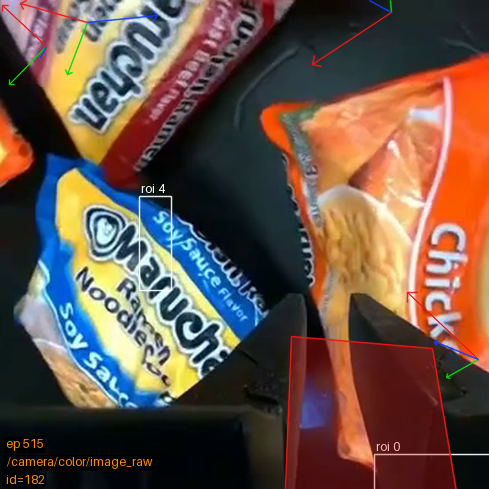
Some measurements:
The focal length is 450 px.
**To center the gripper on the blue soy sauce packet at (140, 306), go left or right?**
left

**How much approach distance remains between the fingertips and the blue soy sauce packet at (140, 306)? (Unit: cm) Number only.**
5.0

